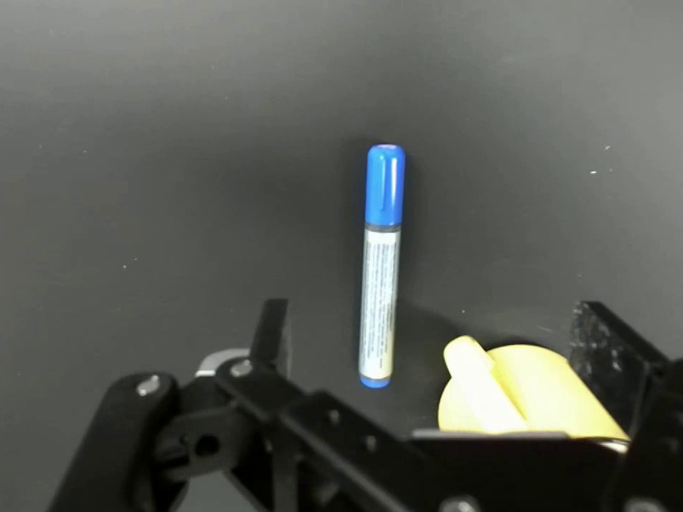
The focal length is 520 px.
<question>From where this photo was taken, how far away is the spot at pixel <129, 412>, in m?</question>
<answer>0.098 metres</answer>
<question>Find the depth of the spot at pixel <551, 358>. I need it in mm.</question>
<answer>284 millimetres</answer>
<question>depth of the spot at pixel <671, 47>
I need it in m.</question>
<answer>0.241 metres</answer>
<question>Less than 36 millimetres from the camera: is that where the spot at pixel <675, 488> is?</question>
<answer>no</answer>
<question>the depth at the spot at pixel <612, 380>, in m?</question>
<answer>0.137 metres</answer>
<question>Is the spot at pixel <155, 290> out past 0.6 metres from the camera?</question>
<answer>no</answer>
